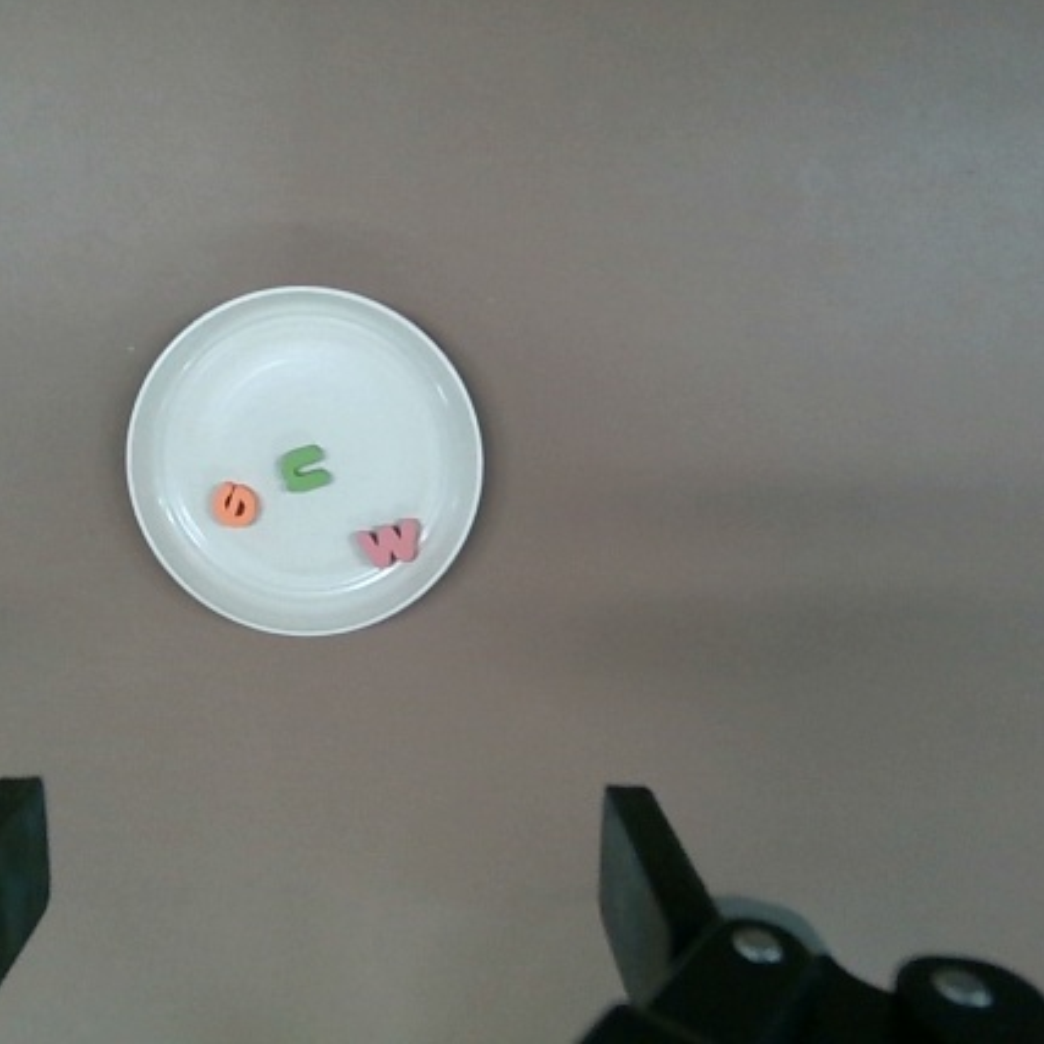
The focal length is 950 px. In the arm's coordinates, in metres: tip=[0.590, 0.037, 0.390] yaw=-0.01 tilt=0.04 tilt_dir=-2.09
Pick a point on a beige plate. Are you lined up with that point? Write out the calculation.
Beige plate: pixel (304, 360)
Spot straight below the gripper: (382, 464)
Error right in the picture ≈ -0.044 m
Error up in the picture ≈ 0.060 m
Picture right, in the arm's axes = (cos(yaw), sin(yaw)) = (cos(-0.01), sin(-0.01)) = (1.000, -0.010)
Picture up, in the arm's axes = (-sin(yaw), cos(yaw)) = (0.010, 1.000)
Move = error right · picture right + error up · picture up = -0.044 · (1.000, -0.010) + 0.060 · (0.010, 1.000) = (-0.043, 0.060) m
Goal = tip + move = (0.590, 0.037) + (-0.043, 0.060) = (0.547, 0.097) m
Length of the move = √((-0.043)² + 0.060²) = 0.074 m
Lined up (within 0.02 m)? 0.074 ≥ 0.02, so no
